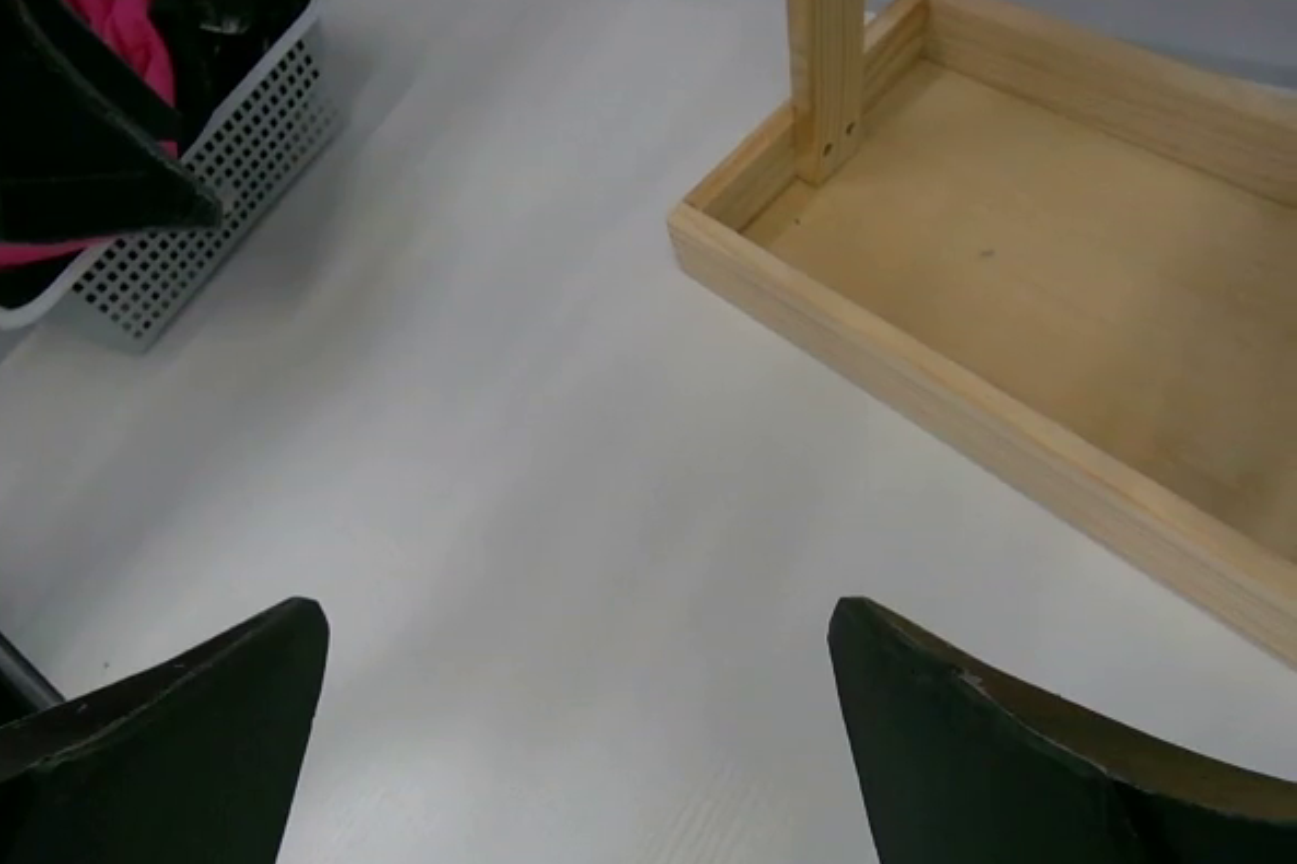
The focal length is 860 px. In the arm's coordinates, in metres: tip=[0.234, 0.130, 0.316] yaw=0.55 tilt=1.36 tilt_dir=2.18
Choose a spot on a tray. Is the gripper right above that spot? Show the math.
Tray: at (926, 416)
Where the gripper would land: (746, 822)
Error right in the image ≈ 0.113 m
Error up in the image ≈ 0.198 m
Image right, in the arm's axes = (cos(yaw), sin(yaw)) = (cos(0.55), sin(0.55)) = (0.853, 0.523)
Image up, in the arm's axes = (-sin(yaw), cos(yaw)) = (-0.523, 0.853)
Move = error right × image right + error up × image up = 0.113 × (0.853, 0.523) + 0.198 × (-0.523, 0.853) = (-0.007, 0.228) m
Target = tip + move = (0.234, 0.130) + (-0.007, 0.228) = (0.227, 0.358) m
Length of the move = √((-0.007)² + 0.228²) = 0.228 m
Lined up (within 0.02 m)? 0.228 ≥ 0.02, so no
